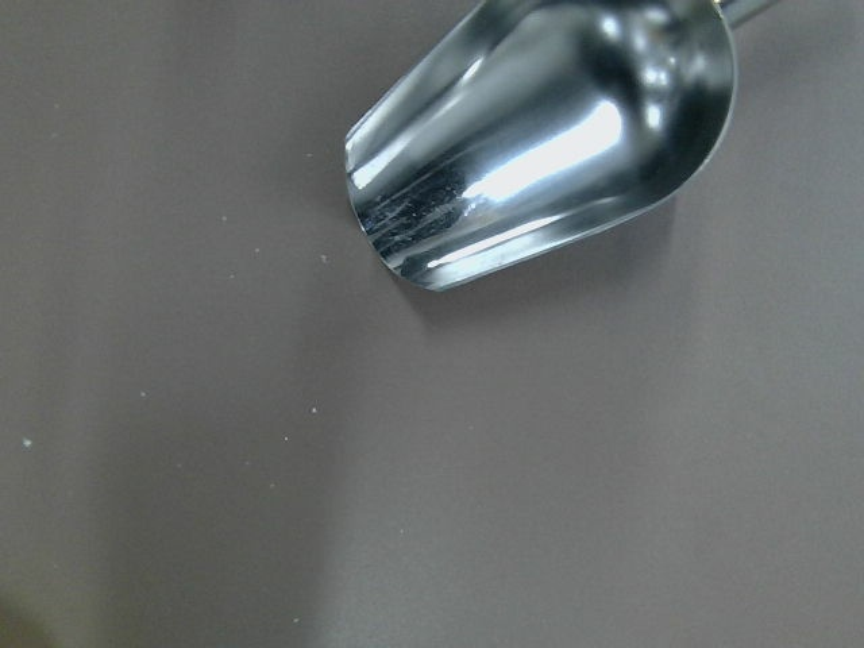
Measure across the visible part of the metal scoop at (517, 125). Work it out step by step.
True span ~ 14.8 cm
Edge pixels: (349, 189), (732, 44)
Apparent span = sqrt((732 - 349)**2 + (189 - 44)**2) = 410 px
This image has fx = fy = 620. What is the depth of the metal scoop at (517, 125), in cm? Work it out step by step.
Distance from the camera = focal length * true span / apparent span = 620 * 14.8 / 410 = 22.4 cm
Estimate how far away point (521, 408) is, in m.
0.258
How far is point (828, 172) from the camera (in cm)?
26.2
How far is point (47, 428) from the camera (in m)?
0.254
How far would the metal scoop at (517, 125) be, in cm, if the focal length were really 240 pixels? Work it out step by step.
Distance from the camera = focal length * true span / apparent span = 240 * 14.8 / 410 = 8.7 cm
